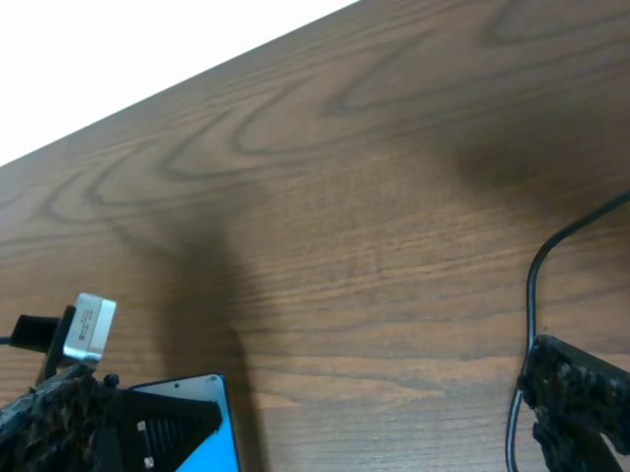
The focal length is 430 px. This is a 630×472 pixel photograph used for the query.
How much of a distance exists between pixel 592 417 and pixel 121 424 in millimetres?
240

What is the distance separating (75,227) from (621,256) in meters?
0.52

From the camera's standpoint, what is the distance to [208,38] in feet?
1.39

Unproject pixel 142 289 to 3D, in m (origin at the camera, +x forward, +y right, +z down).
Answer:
(0.417, -0.173, 0.053)

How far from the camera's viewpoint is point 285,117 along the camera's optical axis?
401mm

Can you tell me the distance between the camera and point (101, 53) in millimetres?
423

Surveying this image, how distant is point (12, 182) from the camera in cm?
56.7

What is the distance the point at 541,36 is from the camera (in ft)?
1.06

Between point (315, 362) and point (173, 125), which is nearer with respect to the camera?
point (315, 362)

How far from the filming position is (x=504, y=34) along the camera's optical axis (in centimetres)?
33.5

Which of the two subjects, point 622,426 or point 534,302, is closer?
point 622,426

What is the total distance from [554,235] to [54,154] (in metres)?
0.57

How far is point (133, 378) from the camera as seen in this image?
392mm

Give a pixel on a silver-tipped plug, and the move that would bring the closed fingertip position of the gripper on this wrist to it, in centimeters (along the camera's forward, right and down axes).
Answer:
(89, 327), offset (16.0, -13.4, 2.2)

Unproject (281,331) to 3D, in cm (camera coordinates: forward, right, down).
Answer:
(34.4, -2.8, 7.7)

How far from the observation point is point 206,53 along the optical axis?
1.444ft

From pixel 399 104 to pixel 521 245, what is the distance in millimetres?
150

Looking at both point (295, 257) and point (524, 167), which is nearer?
point (524, 167)
